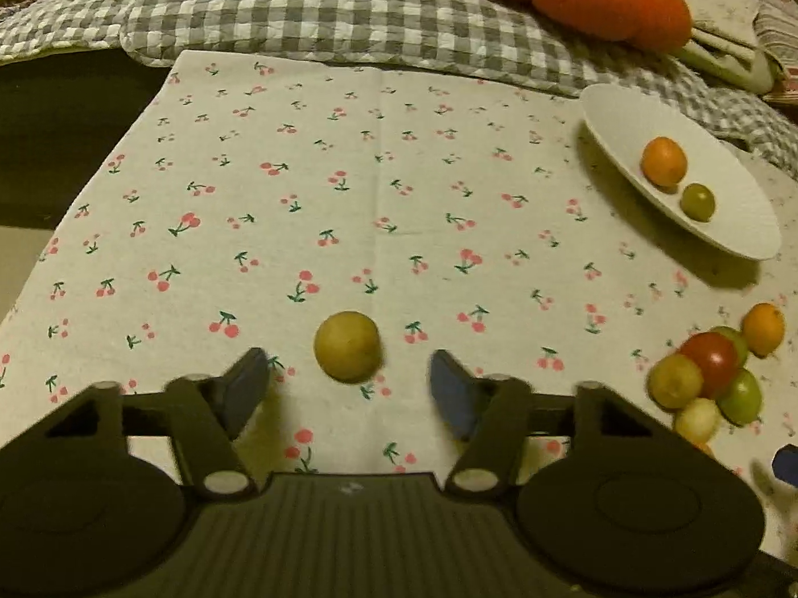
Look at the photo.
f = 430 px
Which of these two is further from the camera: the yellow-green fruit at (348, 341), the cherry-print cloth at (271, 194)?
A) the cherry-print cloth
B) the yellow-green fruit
A
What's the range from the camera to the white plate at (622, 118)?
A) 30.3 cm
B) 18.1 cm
A
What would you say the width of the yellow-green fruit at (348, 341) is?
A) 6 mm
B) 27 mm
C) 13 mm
B
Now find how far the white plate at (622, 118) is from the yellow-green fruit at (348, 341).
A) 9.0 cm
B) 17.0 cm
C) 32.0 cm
C
